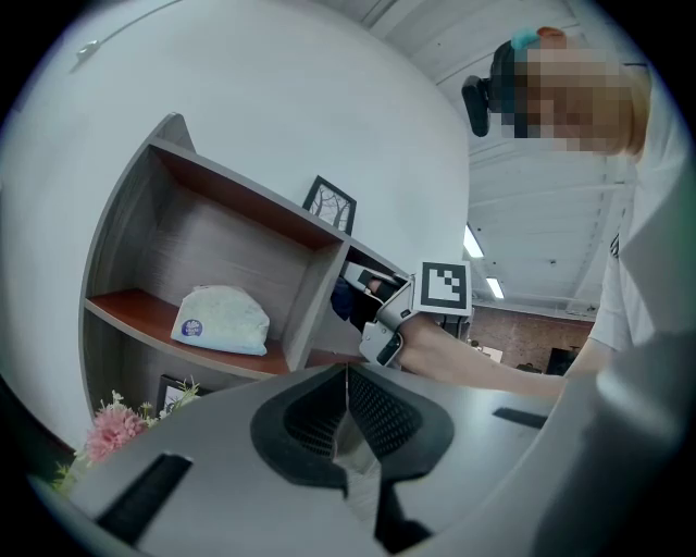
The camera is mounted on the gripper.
Input: How far away from the viewer does pixel column 438, row 374 sit? I need it in cm.
Output: 16.8
Input: Do you think pixel column 261, row 207 or pixel column 483, row 257 is closer to the camera?
Output: pixel column 261, row 207
Input: At what distance from the camera does the cloth at column 350, row 302 appear? I need it in cm.
Output: 24.5
Input: Depth to pixel column 283, row 302, please. I need it in cm.
Output: 31.6
Input: How far away from the viewer does pixel column 446, row 159 sit? I need it in cm.
Output: 62.3
Input: What depth does the camera see pixel column 230, row 257 at? I need it in cm.
Output: 26.0
Input: is the camera less than 10 cm away from pixel column 317, row 275
Output: No.
Input: What's the straight distance from the cloth at column 350, row 302 over to pixel column 261, row 207? I need it in cm.
Output: 19.2
